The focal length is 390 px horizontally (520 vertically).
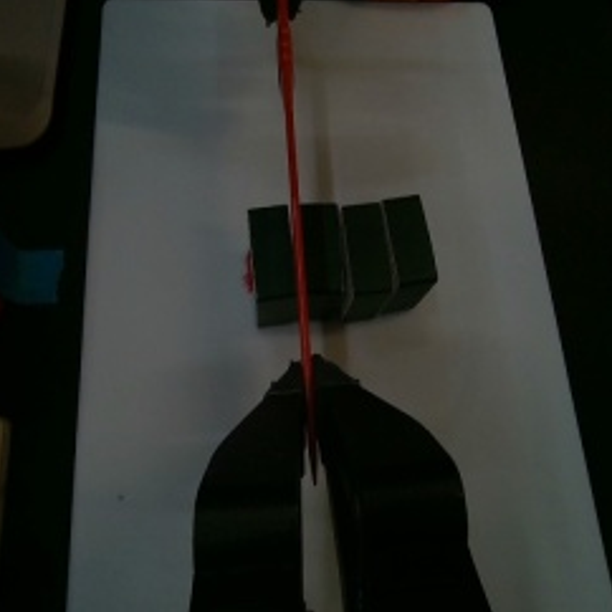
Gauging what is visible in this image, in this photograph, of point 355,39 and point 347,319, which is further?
point 355,39

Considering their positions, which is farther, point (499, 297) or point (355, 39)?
point (355, 39)

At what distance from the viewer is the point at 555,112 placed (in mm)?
263

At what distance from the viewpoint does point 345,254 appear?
0.184 meters

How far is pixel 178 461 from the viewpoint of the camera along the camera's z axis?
0.187 meters

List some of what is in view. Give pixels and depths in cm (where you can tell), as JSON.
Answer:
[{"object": "knife", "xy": [297, 238]}, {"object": "roll", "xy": [367, 254], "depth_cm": 18.3}]

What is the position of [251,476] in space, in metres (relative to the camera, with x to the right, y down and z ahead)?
(-0.011, 0.025, 0.075)

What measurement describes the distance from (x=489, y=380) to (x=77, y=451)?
212mm

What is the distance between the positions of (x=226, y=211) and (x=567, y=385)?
20.3 centimetres

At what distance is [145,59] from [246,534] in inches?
10.02

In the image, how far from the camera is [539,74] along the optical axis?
0.889 ft

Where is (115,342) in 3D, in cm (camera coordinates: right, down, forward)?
(-10.0, 1.4, 20.2)

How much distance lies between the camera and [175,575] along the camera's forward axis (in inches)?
6.87

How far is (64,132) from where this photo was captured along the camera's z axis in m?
0.238

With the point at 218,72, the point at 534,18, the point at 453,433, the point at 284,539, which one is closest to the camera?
the point at 284,539

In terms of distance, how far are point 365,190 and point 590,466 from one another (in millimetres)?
163

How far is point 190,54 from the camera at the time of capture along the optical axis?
254mm

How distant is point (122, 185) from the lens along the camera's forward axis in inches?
8.91
